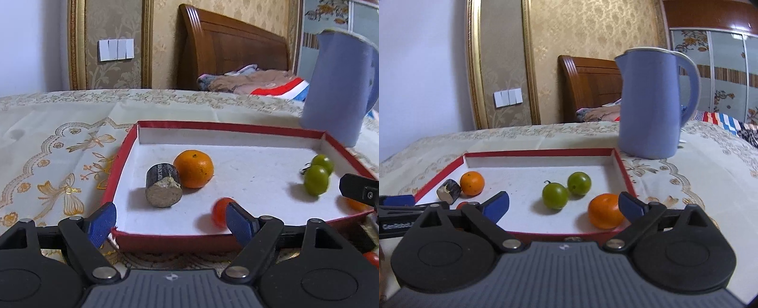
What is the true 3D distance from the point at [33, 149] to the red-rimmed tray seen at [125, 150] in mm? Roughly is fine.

160 mm

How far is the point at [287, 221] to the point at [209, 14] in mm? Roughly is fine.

1331 mm

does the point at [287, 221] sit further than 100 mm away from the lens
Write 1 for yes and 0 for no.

1

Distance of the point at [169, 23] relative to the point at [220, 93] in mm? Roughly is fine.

705 mm

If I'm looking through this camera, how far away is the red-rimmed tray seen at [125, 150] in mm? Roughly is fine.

249 mm

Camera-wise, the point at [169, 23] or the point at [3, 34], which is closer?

the point at [3, 34]

